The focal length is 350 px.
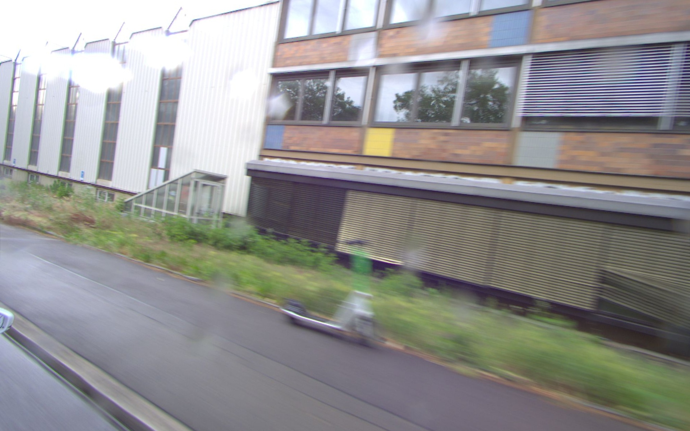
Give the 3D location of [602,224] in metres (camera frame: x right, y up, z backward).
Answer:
(6.16, 0.02, -8.55)

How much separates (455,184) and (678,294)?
548 centimetres

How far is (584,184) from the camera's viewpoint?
9.27 meters

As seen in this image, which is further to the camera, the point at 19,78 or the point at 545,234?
the point at 19,78

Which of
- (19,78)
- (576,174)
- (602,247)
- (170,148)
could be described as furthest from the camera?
(19,78)

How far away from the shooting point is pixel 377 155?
40.4 feet

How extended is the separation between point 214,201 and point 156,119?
9.04 m

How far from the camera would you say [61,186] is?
76.6 feet

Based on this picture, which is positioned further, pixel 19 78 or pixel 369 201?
pixel 19 78

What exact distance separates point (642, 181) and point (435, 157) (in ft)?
17.0

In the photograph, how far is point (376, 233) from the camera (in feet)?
38.0

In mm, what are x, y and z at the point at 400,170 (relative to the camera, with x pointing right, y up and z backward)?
(1809, 1774, -12004)

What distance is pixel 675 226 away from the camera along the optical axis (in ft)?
25.6

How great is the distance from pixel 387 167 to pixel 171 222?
23.6 ft

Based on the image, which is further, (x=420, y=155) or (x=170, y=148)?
(x=170, y=148)

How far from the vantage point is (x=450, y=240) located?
10.4m

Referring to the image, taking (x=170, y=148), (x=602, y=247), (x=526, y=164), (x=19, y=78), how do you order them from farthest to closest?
(x=19, y=78)
(x=170, y=148)
(x=526, y=164)
(x=602, y=247)

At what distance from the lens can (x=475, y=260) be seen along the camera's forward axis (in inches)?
394

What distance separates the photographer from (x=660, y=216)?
7897 millimetres

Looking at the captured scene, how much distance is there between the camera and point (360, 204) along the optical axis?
12.0 m

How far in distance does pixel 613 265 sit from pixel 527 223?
2073 millimetres

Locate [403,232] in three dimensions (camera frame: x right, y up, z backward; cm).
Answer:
(179, -21, -1114)

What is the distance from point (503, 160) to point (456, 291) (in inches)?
156
